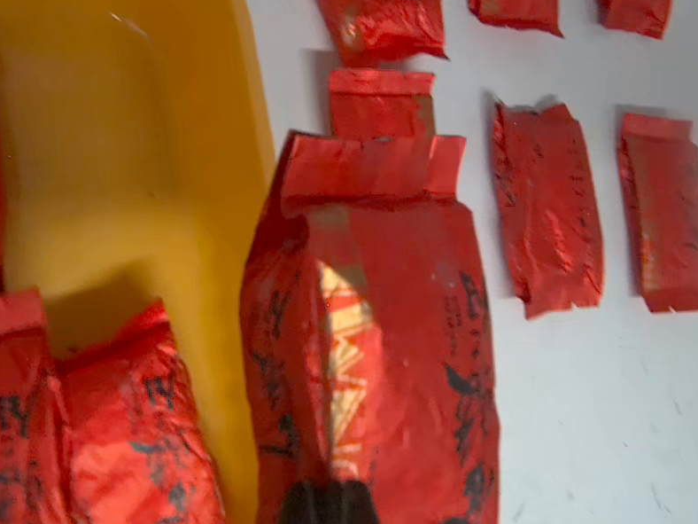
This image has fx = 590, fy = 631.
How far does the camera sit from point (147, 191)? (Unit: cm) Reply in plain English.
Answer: Approximately 23 cm.
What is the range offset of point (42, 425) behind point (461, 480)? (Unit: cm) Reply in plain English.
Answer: About 6 cm.
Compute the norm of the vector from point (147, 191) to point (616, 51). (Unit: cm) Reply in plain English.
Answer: That's roughly 29 cm.
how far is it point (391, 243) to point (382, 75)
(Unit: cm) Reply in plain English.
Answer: 18 cm or so.
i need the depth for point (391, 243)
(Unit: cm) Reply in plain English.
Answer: Somewhere near 11 cm.
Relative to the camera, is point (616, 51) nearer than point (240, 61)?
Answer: Nope.
